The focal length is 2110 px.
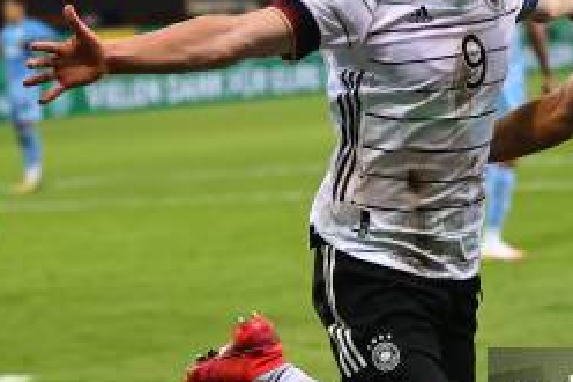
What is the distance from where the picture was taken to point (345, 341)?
5.93m

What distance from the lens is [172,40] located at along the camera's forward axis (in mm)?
5368

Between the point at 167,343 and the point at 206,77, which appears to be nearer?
the point at 167,343

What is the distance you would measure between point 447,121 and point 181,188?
18.5 metres

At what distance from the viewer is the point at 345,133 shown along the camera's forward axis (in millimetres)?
6073

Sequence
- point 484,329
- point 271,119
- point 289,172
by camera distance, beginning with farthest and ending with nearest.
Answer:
point 271,119
point 289,172
point 484,329

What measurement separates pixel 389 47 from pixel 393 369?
2.95ft

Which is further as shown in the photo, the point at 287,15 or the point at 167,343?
the point at 167,343

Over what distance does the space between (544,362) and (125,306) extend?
26.8ft

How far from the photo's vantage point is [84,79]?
5149mm

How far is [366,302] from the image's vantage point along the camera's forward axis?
5.94 metres

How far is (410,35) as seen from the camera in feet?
19.4

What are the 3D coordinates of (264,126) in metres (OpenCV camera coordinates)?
(-0.35, -1.04, 34.02)

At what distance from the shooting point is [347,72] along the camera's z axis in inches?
236

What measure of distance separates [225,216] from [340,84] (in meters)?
15.2

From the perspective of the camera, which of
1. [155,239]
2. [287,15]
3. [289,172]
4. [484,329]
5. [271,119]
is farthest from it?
[271,119]

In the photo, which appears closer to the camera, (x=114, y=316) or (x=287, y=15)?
(x=287, y=15)

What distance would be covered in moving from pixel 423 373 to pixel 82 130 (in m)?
30.2

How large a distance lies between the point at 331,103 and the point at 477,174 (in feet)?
1.56

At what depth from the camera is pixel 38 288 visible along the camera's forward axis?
16908 mm

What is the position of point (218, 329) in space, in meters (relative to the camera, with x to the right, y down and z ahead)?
(-0.46, 0.93, 14.15)

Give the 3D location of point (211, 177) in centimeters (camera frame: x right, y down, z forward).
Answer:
(-91, -17, 2563)

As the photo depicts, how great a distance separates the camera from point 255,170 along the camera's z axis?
2615 cm
